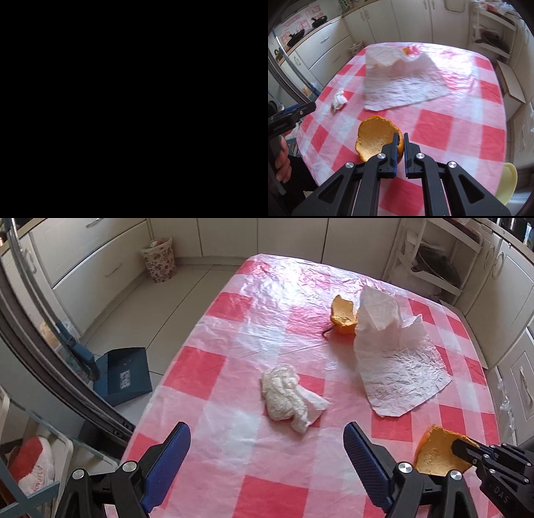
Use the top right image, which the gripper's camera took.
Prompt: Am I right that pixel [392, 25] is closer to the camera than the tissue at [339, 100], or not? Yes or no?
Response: No.

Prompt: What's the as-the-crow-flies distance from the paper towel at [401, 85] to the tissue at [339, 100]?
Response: 14.9 cm.

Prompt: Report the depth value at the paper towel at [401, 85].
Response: 20.5 cm.

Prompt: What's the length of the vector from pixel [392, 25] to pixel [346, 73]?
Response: 97.3 cm.

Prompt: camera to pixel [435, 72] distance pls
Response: 20.0 cm.

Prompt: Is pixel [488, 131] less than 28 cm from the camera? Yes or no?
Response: Yes.

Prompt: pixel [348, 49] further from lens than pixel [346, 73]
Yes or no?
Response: Yes.

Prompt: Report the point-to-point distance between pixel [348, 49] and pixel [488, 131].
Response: 155.2 cm.

